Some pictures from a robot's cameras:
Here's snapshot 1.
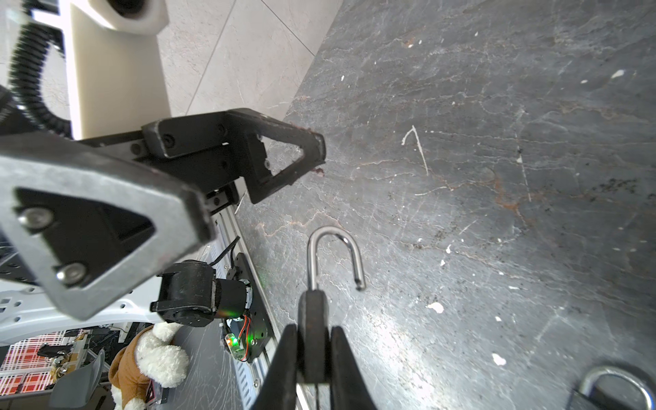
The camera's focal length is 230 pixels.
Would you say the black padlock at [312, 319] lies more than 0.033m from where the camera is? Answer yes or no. yes
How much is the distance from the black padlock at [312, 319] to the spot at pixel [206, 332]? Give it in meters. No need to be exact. roughly 0.55m
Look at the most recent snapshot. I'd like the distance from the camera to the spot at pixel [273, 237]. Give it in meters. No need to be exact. roughly 0.44m
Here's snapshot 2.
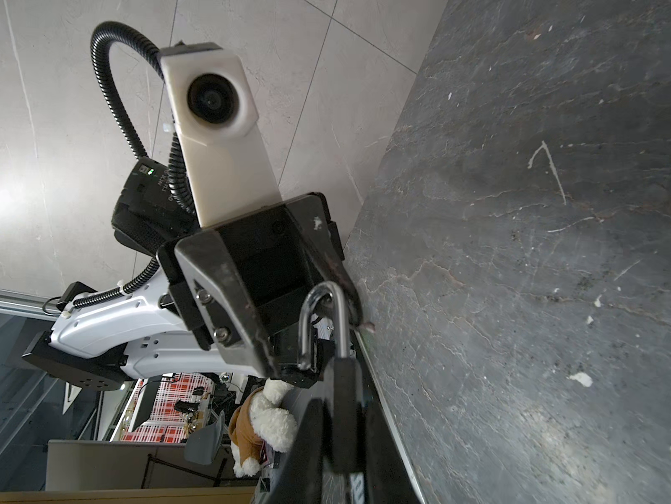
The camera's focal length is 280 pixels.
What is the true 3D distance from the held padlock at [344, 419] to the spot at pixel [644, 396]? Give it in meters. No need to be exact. roughly 0.20m
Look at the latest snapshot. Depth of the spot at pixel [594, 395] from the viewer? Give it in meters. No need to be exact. roughly 0.18m
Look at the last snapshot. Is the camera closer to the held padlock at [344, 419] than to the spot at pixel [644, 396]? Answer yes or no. yes
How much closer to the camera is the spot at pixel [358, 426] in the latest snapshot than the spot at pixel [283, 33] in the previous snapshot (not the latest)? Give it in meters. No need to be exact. 0.48m
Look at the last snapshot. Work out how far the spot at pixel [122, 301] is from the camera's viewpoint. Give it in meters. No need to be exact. roughly 0.30m
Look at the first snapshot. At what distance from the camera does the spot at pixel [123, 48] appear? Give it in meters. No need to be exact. roughly 0.11m
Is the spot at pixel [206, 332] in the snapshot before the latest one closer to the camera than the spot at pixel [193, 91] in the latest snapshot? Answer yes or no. no
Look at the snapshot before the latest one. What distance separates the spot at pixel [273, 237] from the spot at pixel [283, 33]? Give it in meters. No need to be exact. roughly 0.46m
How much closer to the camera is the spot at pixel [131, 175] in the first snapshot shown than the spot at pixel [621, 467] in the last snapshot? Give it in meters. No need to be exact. 0.10m
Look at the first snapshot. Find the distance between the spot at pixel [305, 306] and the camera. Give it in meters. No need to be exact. roughly 0.09m
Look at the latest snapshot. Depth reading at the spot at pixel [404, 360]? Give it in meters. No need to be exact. roughly 0.37m
